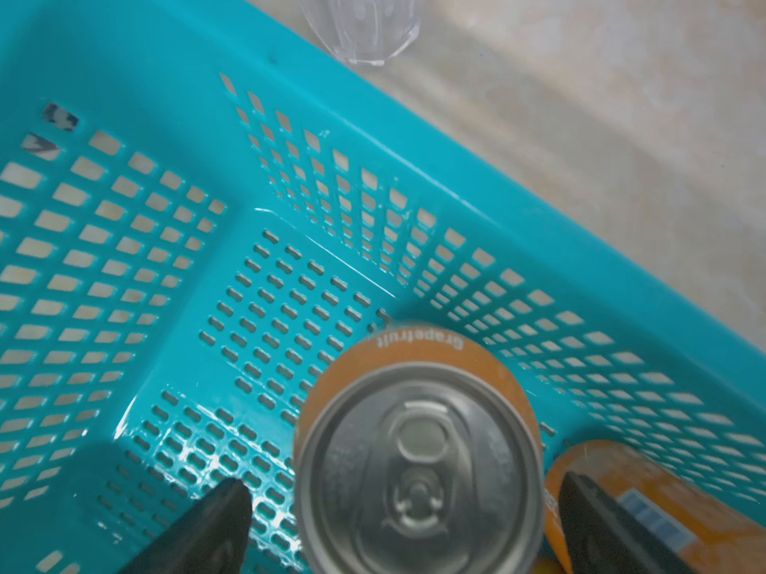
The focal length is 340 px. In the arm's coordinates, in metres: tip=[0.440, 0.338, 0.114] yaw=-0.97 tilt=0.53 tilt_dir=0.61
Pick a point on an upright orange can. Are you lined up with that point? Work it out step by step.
Upright orange can: at (418, 454)
Spot straight below the gripper: (408, 481)
Error right in the image ≈ 0.002 m
Error up in the image ≈ 0.014 m
Image right, in the arm's axes = (cos(yaw), sin(yaw)) = (cos(-0.97), sin(-0.97)) = (0.565, -0.825)
Image up, in the arm's axes = (-sin(yaw), cos(yaw)) = (0.825, 0.565)
Move = error right · image right + error up · image up = 0.002 · (0.565, -0.825) + 0.014 · (0.825, 0.565) = (0.013, 0.006) m
Target = tip + move = (0.440, 0.338) + (0.013, 0.006) = (0.453, 0.344) m
Distance to move = √(0.013² + 0.006²) = 0.014 m
Lined up (within 0.02 m)? 0.014 < 0.02, so yes
